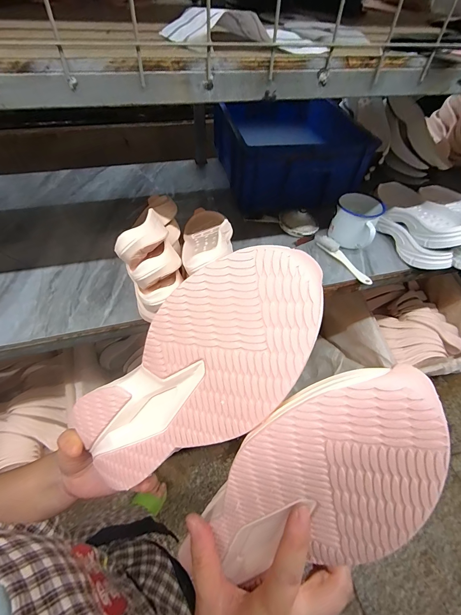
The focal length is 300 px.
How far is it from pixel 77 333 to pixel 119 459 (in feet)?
1.220

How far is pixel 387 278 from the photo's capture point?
0.689 metres

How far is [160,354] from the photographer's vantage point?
0.694ft

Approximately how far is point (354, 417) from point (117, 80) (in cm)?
35.9

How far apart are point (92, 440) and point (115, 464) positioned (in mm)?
28

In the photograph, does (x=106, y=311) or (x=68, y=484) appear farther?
(x=106, y=311)

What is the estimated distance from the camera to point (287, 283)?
0.187m

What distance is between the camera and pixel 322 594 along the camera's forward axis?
197 millimetres

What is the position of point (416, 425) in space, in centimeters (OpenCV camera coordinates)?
(10.2, 6.5, 16.6)

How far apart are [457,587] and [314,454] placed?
1431 mm

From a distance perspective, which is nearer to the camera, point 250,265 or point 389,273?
point 250,265

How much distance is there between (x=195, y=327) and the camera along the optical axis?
0.652 feet

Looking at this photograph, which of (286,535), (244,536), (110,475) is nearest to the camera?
(286,535)

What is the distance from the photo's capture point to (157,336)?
0.688ft

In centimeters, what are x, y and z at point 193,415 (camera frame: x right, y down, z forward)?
(-2.5, 7.4, 20.8)

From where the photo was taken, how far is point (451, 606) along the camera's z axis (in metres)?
1.014

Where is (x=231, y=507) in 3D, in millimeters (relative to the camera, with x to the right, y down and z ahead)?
(0, 137, 208)

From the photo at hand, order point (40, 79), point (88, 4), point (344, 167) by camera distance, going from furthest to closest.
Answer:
point (344, 167) → point (88, 4) → point (40, 79)

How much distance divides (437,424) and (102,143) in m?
1.753

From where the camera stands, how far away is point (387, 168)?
0.911 metres

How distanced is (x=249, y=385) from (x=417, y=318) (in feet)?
4.043

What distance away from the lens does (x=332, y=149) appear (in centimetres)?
73.3
